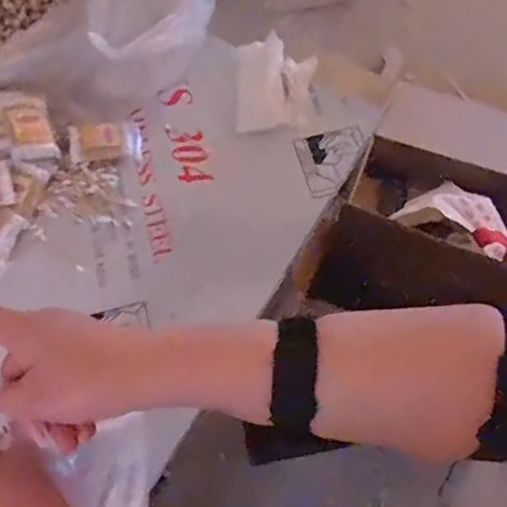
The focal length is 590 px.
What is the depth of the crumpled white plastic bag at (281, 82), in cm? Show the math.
Edge pixels: (274, 32), (274, 128)
Real size: about 12.9 cm
Apparent size = 128 - 32 = 96 px
Depth = focal length * real size / apparent size = 590 * 12.9 / 96 = 79.3 cm
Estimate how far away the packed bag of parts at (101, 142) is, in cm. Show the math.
Edge pixels: (69, 145), (141, 140)
Real size: about 9.0 cm
Apparent size = sqrt((141 - 69)^2 + (145 - 140)^2) = 72 px
Depth = focal length * real size / apparent size = 590 * 9.0 / 72 = 73.8 cm
